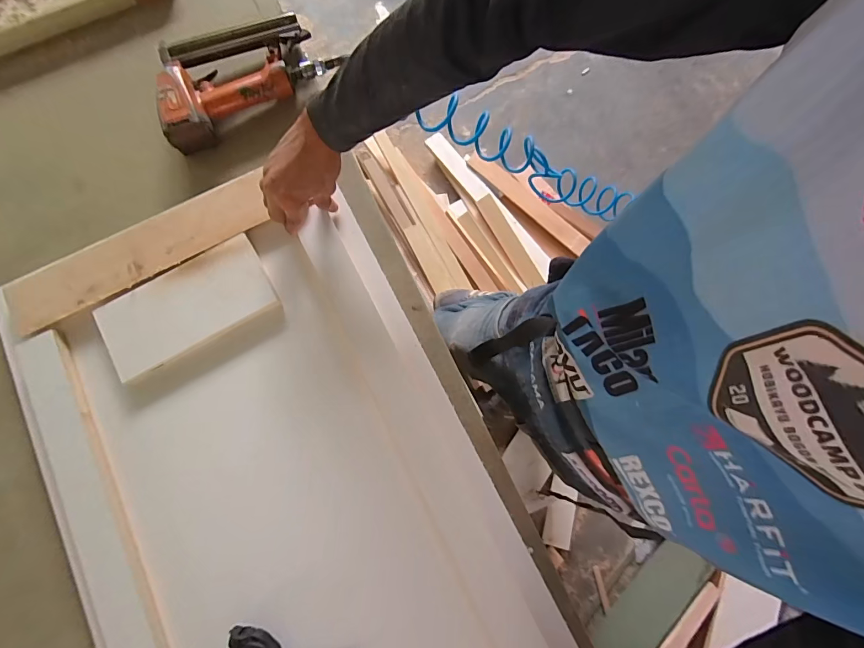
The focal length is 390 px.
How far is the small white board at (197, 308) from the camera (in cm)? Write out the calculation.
Edges: (107, 350), (264, 268)
True size: about 23.8 cm
Size in the image = sqrt((264 - 107)^2 + (350 - 268)^2) = 177 px
Depth = focal length * true size / size in the image = 390 * 23.8 / 177 = 52.4 cm
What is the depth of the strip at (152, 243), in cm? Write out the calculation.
Edges: (10, 317), (261, 193)
True size: about 38.2 cm
Size in the image = sqrt((261 - 10)^2 + (317 - 193)^2) = 280 px
Depth = focal length * true size / size in the image = 390 * 38.2 / 280 = 53.2 cm
